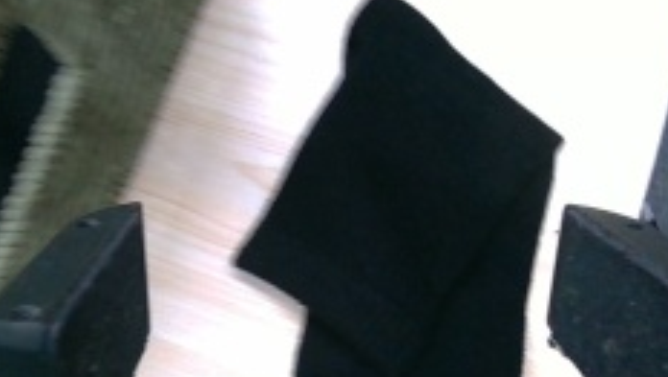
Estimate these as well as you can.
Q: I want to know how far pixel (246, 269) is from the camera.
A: approx. 224 millimetres
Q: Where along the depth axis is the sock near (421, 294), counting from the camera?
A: approx. 222 millimetres
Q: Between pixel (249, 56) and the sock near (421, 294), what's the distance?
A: approx. 110 millimetres
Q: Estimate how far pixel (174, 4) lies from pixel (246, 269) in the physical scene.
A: approx. 96 millimetres
